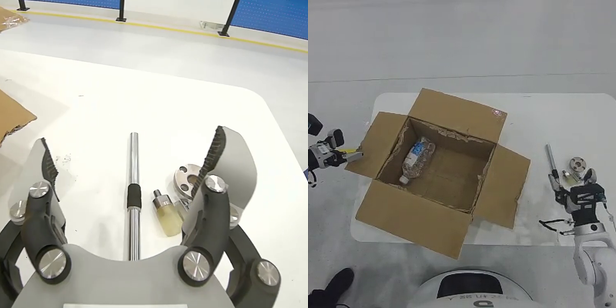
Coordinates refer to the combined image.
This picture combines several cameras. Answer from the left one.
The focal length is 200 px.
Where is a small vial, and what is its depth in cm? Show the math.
Pixel: (165, 213)
Endpoints: (155, 190), (177, 234)
Size in pixels = √((177 - 155)² + (234 - 190)²) = 49 px
Physical size ≈ 6.2 cm
Depth = focal length × physical size / size in pixels = 200 × 6.2 / 49 = 25.3 cm
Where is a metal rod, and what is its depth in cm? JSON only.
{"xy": [135, 166], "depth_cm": 31.2}
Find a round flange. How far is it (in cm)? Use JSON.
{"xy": [184, 176], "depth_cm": 28.5}
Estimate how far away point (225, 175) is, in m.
0.082
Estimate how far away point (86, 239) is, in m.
0.240
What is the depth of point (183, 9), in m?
2.450
